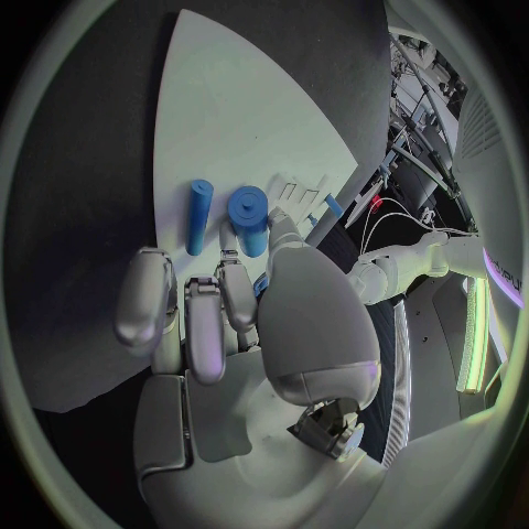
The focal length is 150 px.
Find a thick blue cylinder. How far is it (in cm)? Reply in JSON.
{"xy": [201, 195], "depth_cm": 8.0}
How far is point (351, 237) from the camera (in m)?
2.32
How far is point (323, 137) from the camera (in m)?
0.14
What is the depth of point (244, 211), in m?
0.11
